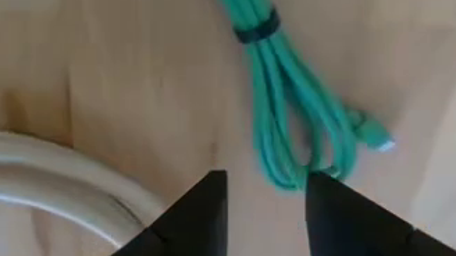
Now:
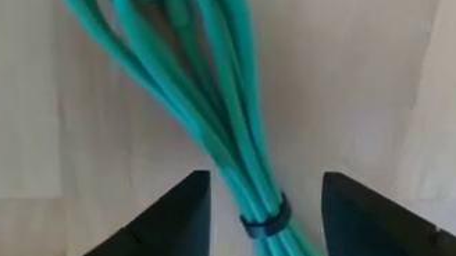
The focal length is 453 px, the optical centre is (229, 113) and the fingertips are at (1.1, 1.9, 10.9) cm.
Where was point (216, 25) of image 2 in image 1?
out of view
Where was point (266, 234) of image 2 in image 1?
[258, 36]
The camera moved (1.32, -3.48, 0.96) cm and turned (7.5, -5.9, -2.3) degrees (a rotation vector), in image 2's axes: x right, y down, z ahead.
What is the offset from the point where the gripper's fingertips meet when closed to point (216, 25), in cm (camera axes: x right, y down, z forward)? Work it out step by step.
Same point in image 1: out of view, so can't triangulate
Depth by eye: about 10.0 cm
Right of the camera = (x - centre x) * depth / focal length = (216 - 229) * 10.0 / 453 = -0.3 cm
Down from the camera = (y - centre y) * depth / focal length = (25 - 113) * 10.0 / 453 = -1.9 cm
From the fingertips = (right, down, depth) - fingertips = (-0.3, -1.9, 10.0) - (1.1, 1.9, 10.9) = (-1.4, -3.8, -0.9) cm
Would the fingertips close on that exact spot? no
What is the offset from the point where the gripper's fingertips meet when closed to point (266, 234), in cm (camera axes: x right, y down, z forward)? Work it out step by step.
Same point in image 1: (258, 36)
Lens distortion: small
Without the rotation = (258, 36) rotated by (-7.5, 5.9, 2.3) degrees = (307, 98)
Disparity in y = 98 - 234 = -136 px
Pixels from centre = 98 - 113 = -15 px
Depth = (focal length * move down - pixels from centre * move ahead) / disparity = (453 * (-3.48) - (-15) * 0.96) / (-136) = (-1576.44 - (-14.4)) / (-136) = -1562.04 / (-136) = 11.5 cm
Right of the camera = (x - centre x) * depth / focal length = (266 - 229) * 11.5 / 453 = 0.9 cm
Down from the camera = (y - centre y) * depth / focal length = (234 - 113) * 11.5 / 453 = 3.1 cm
From the fingertips = (right, down, depth) - fingertips = (0.9, 3.1, 11.5) - (1.1, 1.9, 10.9) = (-0.2, 1.2, 0.6) cm
Would the fingertips close on that exact spot? maybe
